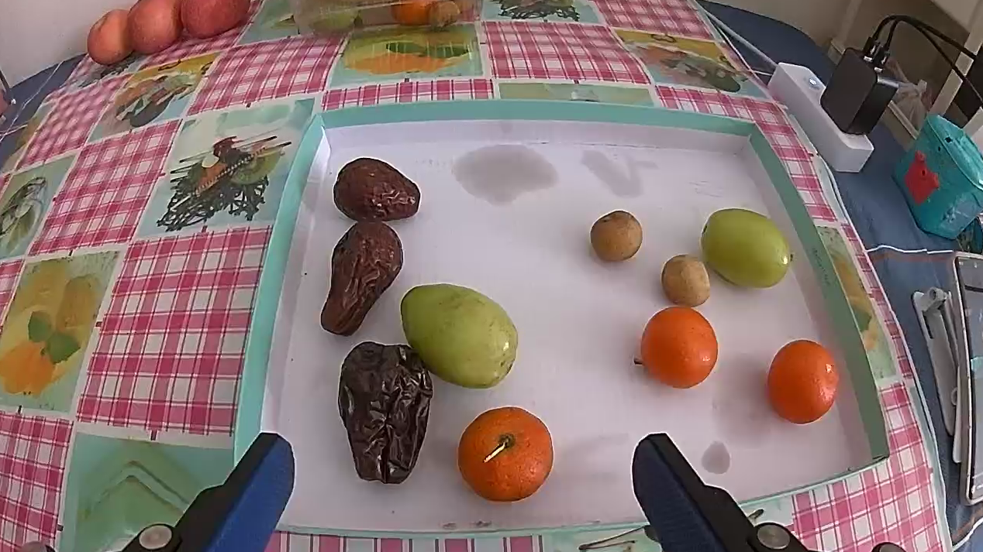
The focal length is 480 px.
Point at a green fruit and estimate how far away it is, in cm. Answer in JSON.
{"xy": [460, 332], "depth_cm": 17.7}
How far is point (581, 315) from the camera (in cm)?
21.7
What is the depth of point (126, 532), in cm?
16.4
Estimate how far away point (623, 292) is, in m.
0.22
